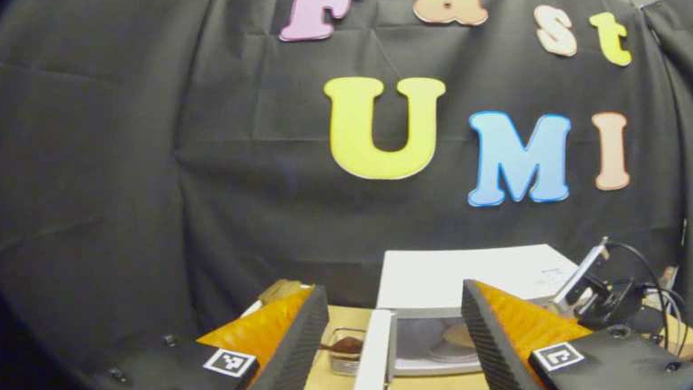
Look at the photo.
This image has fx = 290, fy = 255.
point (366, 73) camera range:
79.1 centimeters
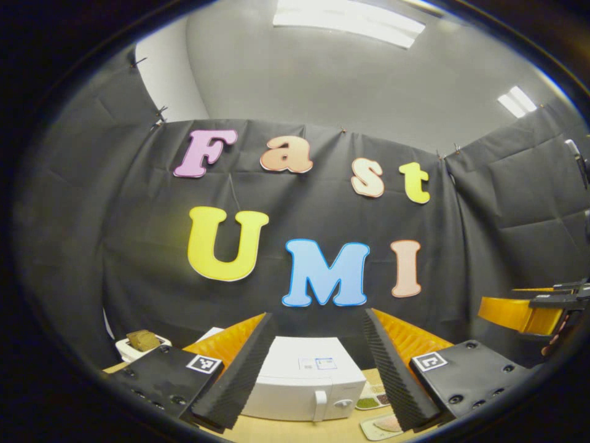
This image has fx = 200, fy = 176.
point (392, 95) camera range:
154.1 centimeters
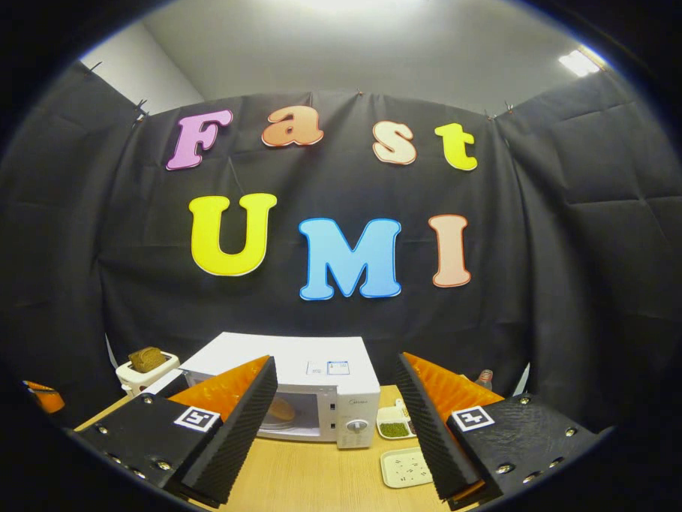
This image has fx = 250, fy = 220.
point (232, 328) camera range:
72.9 centimeters
